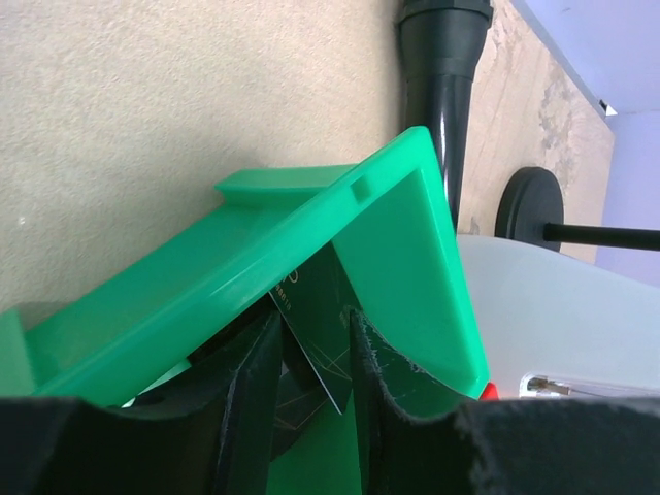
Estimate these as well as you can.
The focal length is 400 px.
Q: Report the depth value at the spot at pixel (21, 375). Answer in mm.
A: about 79 mm
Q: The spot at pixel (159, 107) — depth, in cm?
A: about 14.6 cm
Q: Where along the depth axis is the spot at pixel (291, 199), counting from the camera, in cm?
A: about 12.1 cm
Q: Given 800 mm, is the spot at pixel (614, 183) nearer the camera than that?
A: yes
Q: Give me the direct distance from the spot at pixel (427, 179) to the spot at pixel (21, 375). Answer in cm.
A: about 11.3 cm
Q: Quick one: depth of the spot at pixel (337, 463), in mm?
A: about 166 mm
